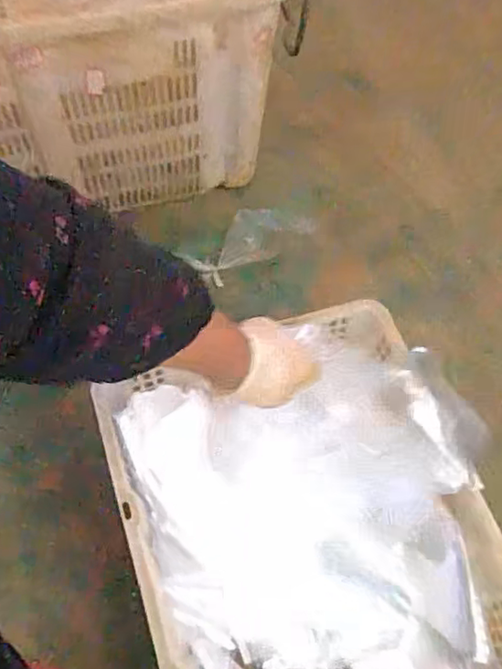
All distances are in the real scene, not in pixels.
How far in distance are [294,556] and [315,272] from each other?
1.574 ft

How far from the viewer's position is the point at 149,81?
0.776 metres

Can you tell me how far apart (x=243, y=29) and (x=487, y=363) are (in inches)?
23.29

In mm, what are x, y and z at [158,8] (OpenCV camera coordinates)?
(-101, -355, 680)

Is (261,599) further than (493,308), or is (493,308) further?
(493,308)

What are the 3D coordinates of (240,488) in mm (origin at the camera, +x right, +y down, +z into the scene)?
(-11, 181, 686)

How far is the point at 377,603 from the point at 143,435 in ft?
1.036

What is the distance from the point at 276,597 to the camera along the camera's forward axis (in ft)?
2.174

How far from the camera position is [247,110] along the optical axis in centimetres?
85.3

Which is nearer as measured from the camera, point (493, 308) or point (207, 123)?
point (207, 123)

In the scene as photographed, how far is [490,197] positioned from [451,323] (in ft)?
0.785

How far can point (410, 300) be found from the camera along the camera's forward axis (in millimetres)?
989

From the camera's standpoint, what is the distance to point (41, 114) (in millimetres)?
750

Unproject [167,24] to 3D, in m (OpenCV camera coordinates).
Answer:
(-0.094, -0.351, 0.705)

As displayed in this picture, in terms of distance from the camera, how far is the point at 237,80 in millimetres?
804

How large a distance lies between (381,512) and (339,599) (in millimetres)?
108

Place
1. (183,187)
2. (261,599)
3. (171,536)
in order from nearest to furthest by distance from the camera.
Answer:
(171,536) → (261,599) → (183,187)

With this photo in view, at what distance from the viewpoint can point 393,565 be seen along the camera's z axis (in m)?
0.653

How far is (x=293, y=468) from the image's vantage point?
67.2 centimetres

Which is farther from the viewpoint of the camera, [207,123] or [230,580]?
[207,123]

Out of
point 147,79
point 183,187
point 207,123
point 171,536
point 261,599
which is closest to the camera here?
point 171,536

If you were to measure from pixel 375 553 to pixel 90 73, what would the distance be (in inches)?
25.32

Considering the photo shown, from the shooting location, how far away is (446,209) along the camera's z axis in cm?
104.5
